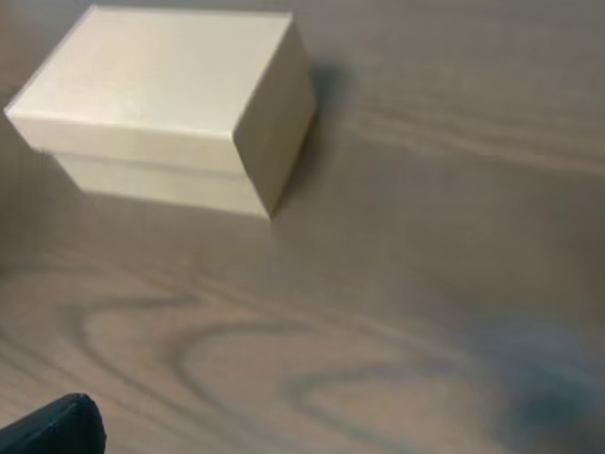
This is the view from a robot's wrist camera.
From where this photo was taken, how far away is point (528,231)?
About 0.387 m
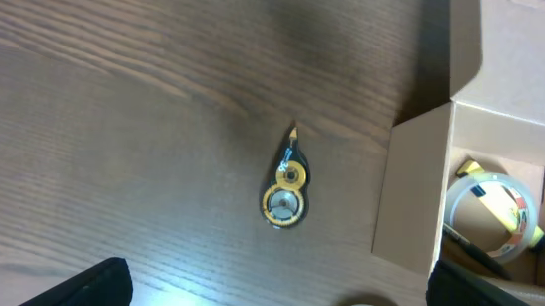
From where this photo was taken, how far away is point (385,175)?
About 0.328 m
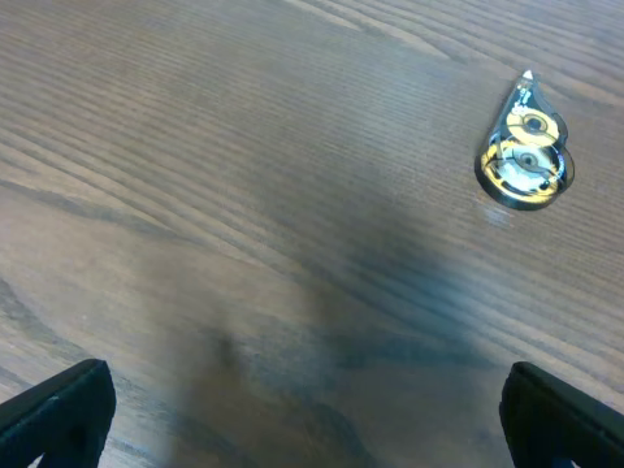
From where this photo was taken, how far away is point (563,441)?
About 0.075 m
